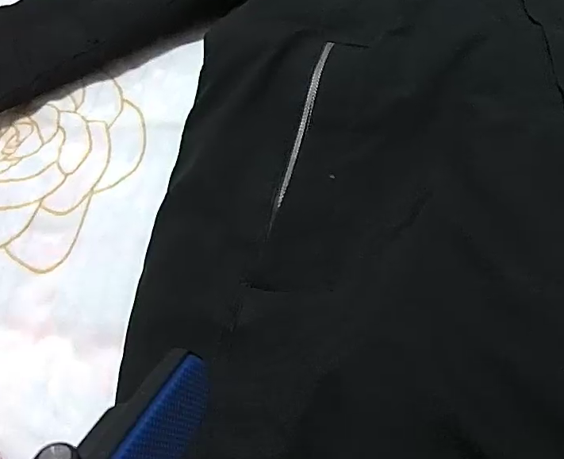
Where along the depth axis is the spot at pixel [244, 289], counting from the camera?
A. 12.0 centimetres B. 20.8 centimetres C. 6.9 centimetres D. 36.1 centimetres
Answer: B
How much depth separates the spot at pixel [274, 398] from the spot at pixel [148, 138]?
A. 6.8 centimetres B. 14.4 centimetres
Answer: B
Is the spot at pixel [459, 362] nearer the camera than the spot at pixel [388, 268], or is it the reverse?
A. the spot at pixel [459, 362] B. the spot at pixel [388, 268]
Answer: A
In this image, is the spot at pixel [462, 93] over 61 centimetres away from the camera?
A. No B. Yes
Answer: A
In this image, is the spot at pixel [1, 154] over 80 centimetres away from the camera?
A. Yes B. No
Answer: B
